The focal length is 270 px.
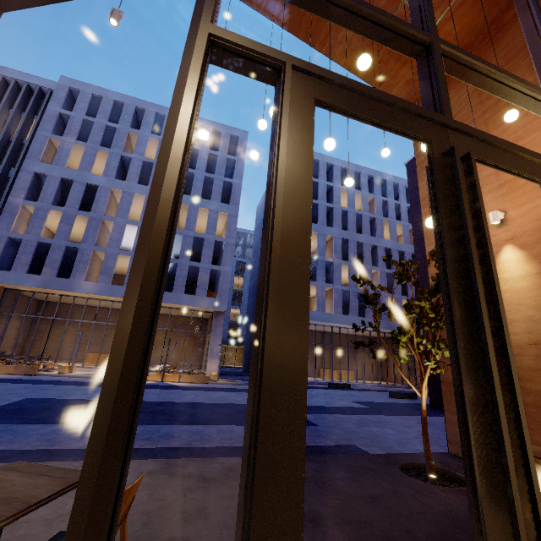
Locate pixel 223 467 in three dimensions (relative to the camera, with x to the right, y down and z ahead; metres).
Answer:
(-0.72, 3.03, 4.17)

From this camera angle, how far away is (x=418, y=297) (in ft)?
15.6

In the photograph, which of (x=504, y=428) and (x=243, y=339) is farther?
(x=243, y=339)

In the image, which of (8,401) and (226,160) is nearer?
(8,401)

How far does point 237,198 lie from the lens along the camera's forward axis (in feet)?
94.5

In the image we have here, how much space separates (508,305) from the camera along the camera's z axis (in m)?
5.18

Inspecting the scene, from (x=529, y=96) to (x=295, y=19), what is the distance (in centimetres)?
743

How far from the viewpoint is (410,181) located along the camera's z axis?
1989cm

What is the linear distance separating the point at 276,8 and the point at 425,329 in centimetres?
932

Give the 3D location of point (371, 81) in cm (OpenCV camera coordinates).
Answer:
(315, -590, 845)

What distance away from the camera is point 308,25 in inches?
305

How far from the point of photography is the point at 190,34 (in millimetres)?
1685

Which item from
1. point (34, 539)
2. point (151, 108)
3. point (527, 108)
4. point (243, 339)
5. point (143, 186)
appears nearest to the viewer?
point (34, 539)

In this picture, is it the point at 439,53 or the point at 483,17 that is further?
the point at 483,17

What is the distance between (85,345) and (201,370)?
39.5 ft

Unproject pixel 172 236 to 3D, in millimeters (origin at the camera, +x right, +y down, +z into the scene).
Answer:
(-477, -166, 1310)

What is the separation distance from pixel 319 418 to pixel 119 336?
1089 cm

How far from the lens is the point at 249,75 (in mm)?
1935

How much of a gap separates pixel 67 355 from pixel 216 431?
1080 inches

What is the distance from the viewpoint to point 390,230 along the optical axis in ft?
112

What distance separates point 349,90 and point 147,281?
1.96m

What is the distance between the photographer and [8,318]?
858 inches

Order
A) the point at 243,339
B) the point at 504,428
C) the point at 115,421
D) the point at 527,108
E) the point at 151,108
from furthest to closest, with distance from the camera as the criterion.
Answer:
the point at 243,339 > the point at 151,108 > the point at 527,108 > the point at 504,428 > the point at 115,421
